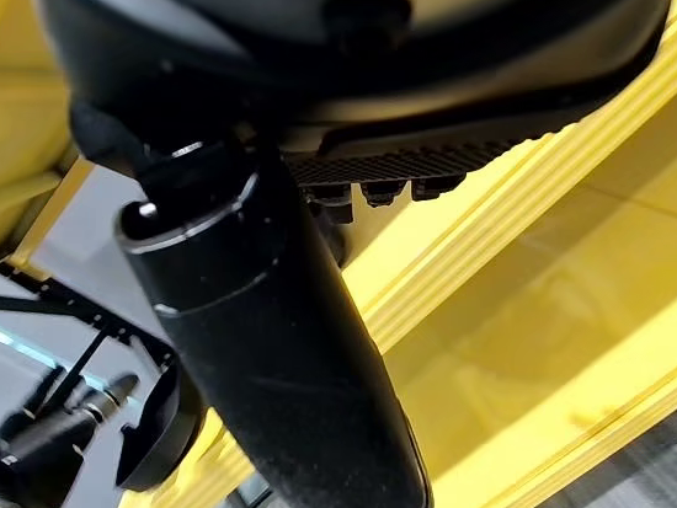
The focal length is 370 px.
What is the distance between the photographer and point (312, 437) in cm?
7.9

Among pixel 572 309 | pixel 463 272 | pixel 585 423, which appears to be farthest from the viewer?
pixel 572 309

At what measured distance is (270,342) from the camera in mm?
71

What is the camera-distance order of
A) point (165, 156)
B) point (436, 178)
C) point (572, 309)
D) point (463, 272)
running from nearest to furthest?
point (165, 156) < point (436, 178) < point (463, 272) < point (572, 309)

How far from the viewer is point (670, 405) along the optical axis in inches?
17.36

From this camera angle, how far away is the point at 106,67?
5.4 cm

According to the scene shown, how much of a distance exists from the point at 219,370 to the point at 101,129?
0.047m

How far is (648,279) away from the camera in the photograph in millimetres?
535

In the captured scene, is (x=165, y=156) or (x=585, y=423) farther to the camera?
(x=585, y=423)

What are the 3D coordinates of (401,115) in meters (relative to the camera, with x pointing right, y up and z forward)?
(0.010, 0.023, 0.063)

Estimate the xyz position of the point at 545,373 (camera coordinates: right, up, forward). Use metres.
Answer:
(0.315, -0.182, 0.553)

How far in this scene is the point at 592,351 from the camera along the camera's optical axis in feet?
1.724

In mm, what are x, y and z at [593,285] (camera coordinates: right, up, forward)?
(407, -51, 590)

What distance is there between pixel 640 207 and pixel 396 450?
731mm

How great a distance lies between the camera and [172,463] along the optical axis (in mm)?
466

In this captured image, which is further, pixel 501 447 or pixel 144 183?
pixel 501 447

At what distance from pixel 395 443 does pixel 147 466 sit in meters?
0.508

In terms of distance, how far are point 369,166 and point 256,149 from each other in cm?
2.7

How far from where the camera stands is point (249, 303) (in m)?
0.069

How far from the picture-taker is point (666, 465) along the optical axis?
20.52 inches

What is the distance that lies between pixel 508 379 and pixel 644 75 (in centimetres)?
45.2

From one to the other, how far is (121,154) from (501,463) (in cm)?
61.8

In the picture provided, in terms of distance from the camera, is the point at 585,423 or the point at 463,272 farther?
the point at 585,423
